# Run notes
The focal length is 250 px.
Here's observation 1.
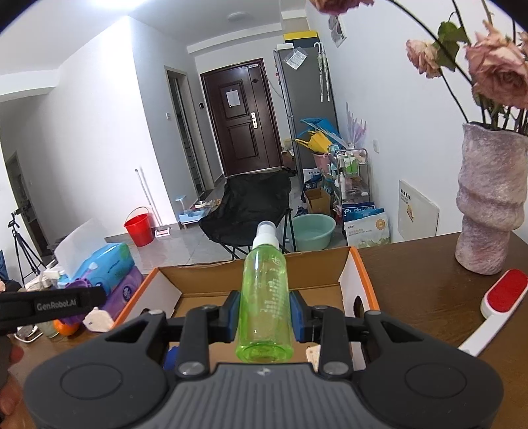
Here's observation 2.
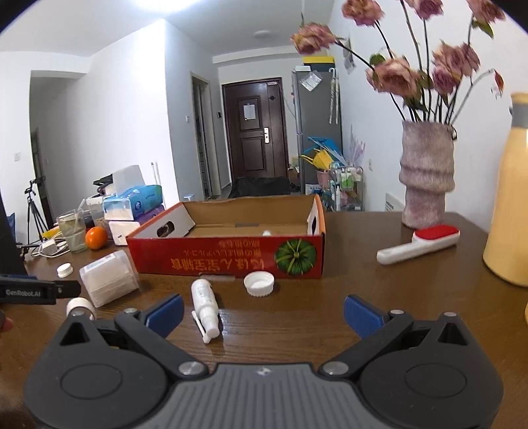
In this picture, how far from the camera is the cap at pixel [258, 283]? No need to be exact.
0.34 meters
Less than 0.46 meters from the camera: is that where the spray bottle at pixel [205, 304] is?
yes
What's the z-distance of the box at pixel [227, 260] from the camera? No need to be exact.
0.37 meters
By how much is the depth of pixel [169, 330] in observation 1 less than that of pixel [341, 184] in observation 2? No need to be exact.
1.83 meters
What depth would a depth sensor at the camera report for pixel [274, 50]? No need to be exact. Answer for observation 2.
3.56 meters
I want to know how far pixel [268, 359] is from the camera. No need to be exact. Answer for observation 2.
0.23 meters
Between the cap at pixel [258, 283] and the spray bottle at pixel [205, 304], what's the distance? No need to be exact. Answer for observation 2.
0.08 meters
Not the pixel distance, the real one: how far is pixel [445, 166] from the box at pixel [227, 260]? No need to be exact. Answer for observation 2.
0.47 meters
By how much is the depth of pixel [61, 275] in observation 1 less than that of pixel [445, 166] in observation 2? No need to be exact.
0.06 meters
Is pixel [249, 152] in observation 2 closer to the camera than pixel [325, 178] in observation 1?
no
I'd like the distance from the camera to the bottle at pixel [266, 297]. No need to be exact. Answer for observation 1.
0.13 meters
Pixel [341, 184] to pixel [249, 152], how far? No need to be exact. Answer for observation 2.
3.22 meters
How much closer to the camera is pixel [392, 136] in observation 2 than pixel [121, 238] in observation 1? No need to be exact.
1.65 meters
